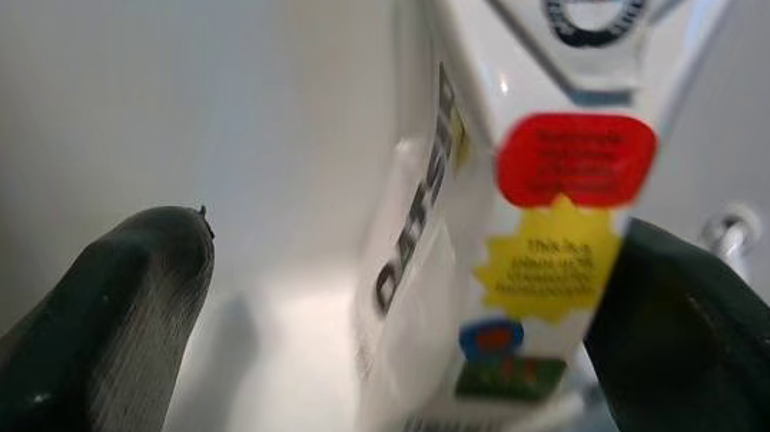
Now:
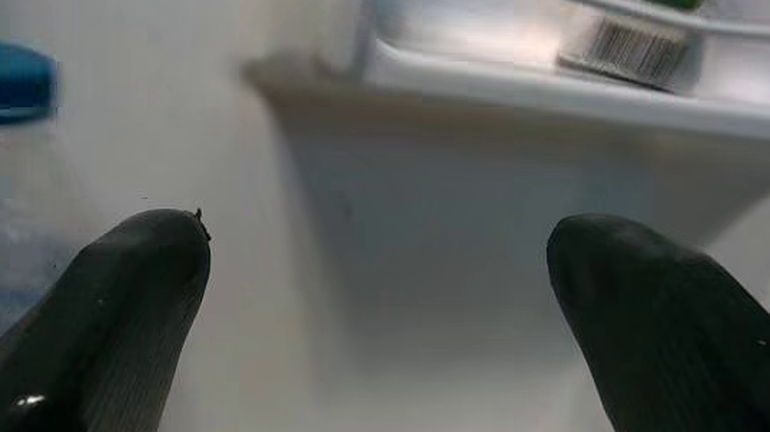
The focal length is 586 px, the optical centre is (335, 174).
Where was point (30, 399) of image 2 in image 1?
on the gripper
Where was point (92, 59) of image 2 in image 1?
out of view
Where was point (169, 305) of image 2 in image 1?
on the gripper
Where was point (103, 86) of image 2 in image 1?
out of view
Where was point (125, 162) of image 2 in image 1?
out of view
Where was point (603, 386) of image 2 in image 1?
on the gripper
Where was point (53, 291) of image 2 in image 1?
on the gripper
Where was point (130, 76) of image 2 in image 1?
out of view
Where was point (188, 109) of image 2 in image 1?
out of view
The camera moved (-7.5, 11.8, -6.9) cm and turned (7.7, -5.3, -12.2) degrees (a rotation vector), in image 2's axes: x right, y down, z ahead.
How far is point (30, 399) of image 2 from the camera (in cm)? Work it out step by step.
In image 1: it moves with the camera, so can't triangulate
Estimated depth ≈ 5.6 cm
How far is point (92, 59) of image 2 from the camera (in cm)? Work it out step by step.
In image 1: out of view, so can't triangulate
Estimated depth ≈ 17.3 cm
